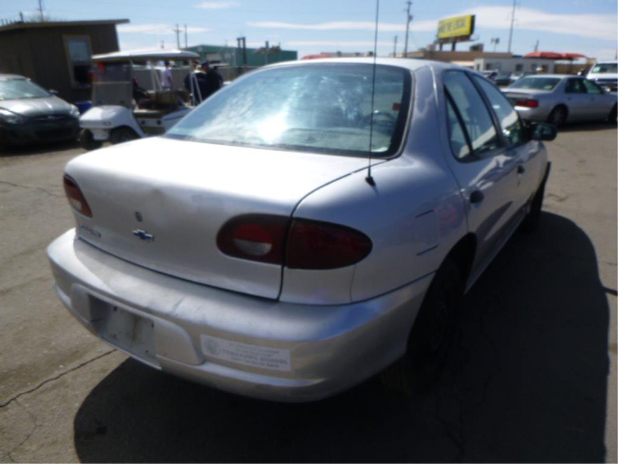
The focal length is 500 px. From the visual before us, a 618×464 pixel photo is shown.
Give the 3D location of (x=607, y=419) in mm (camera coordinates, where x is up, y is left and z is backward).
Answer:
(-863, -1375, -2311)

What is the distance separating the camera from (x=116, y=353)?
284 centimetres

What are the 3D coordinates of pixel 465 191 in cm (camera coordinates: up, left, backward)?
(19, -75, -239)

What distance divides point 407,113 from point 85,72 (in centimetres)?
1748

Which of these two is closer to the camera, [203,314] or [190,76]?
[203,314]

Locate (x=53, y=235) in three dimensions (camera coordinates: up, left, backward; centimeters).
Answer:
(-4, 243, -476)

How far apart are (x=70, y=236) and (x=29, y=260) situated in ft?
6.74

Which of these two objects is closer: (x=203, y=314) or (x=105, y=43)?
(x=203, y=314)

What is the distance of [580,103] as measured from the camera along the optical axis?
42.0ft

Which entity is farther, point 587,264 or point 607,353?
point 587,264

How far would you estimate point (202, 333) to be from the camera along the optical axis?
5.86ft

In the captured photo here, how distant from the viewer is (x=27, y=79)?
38.3 ft

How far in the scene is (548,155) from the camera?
933cm

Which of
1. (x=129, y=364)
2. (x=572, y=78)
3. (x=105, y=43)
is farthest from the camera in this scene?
(x=105, y=43)

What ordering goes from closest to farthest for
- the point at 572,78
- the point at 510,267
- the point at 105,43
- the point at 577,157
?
the point at 510,267
the point at 577,157
the point at 572,78
the point at 105,43

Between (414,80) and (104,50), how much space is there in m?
17.8

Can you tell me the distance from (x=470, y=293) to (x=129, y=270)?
243 centimetres

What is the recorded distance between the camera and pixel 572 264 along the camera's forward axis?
13.6 ft

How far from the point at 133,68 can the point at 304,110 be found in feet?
32.1

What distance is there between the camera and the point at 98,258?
2219mm

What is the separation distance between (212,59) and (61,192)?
3083 centimetres

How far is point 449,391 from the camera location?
2523 millimetres

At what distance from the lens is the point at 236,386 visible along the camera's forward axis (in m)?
1.81
